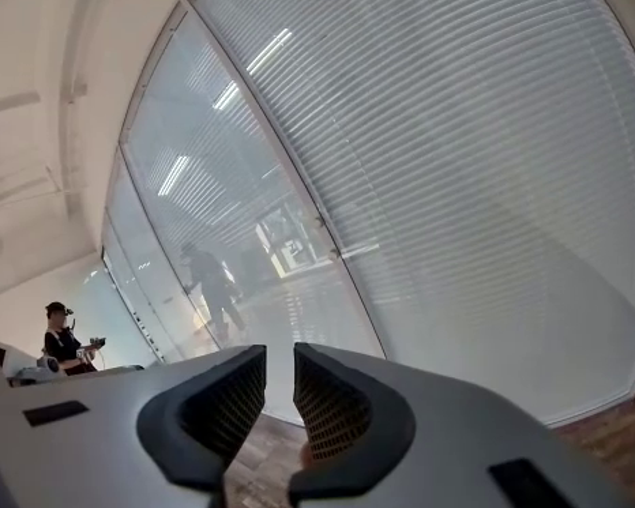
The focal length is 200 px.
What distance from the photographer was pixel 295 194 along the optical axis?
2.092ft

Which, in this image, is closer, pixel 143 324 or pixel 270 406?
pixel 270 406

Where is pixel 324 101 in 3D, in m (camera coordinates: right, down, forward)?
(0.036, -0.424, 0.500)

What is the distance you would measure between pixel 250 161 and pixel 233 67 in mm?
347

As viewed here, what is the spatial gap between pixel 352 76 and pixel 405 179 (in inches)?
12.03

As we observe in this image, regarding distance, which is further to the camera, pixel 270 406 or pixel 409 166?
pixel 270 406

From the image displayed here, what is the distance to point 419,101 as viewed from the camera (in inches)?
16.61

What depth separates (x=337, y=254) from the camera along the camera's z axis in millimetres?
640

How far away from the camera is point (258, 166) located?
647 mm

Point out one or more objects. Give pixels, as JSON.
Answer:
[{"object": "window blinds", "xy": [500, 169]}, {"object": "person", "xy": [64, 341]}]

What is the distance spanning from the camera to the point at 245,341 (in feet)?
3.584

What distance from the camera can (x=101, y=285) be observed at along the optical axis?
2.641 m

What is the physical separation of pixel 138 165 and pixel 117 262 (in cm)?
191.8

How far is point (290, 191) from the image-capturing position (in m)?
0.641

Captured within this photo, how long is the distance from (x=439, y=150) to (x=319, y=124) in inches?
12.82

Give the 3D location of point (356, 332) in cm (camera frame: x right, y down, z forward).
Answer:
(14.8, 29.0, 74.6)

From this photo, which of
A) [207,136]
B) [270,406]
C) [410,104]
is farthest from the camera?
[270,406]

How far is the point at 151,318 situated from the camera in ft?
6.381
